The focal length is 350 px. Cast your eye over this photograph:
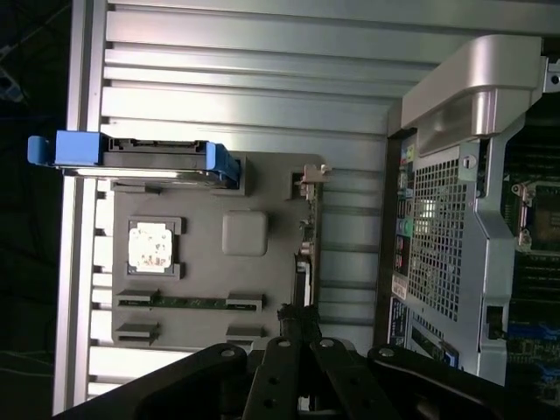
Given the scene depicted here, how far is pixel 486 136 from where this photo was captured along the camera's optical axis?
0.211 metres

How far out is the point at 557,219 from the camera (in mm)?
347

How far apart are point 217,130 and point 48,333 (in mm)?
1295

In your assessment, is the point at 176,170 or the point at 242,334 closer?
the point at 176,170

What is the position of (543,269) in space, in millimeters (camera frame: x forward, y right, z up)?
(348, 271, -56)

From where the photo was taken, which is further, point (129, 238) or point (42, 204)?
point (42, 204)

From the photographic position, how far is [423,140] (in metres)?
0.305

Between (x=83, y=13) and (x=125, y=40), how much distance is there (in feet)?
0.178

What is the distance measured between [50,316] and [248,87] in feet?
4.259

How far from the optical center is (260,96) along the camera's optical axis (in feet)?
1.197

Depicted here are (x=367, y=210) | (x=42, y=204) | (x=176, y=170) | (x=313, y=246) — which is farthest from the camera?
(x=42, y=204)

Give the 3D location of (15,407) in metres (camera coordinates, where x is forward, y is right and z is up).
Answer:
(1.276, -0.985, -0.721)

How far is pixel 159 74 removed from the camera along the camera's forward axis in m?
0.365

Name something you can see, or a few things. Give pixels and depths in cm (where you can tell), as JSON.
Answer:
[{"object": "gpu", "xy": [306, 233]}, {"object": "memory stick", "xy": [188, 303], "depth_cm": 34.7}]

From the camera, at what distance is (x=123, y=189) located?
324 mm

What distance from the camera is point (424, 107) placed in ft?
0.865

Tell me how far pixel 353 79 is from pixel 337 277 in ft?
0.697

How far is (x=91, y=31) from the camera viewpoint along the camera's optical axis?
1.203 ft
